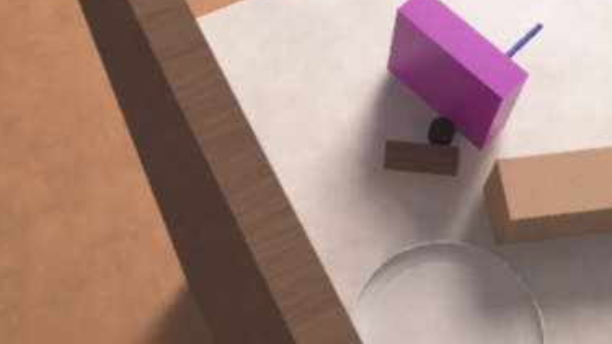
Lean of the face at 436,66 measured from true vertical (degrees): 0
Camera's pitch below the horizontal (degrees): 67
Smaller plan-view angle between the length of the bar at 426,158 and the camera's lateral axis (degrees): 6
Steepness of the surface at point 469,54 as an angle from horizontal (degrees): 1
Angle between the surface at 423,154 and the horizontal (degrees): 0
